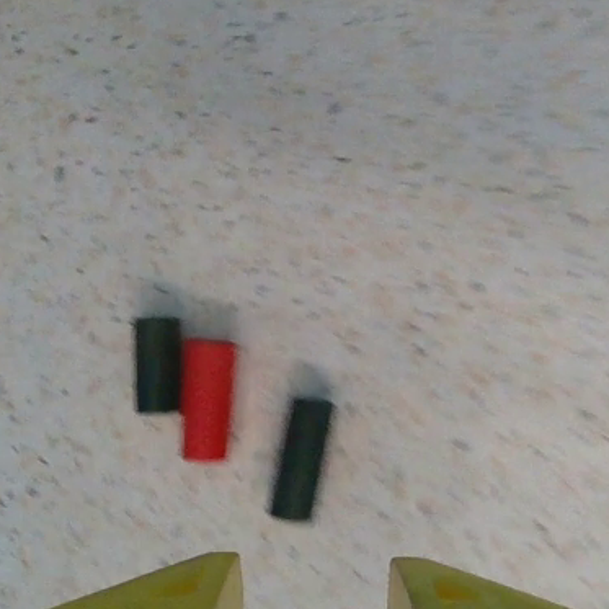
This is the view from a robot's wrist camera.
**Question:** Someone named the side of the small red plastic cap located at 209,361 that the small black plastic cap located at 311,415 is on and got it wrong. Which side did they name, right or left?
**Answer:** Left

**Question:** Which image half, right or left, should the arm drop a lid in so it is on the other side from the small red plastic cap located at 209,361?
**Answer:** Right

